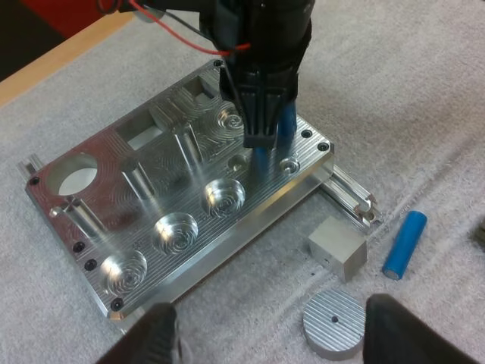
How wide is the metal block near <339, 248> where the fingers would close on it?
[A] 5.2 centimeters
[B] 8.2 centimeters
A
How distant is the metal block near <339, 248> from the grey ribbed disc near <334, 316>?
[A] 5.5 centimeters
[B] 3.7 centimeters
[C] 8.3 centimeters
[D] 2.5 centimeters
A
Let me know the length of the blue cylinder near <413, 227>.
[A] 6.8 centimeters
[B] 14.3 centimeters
A
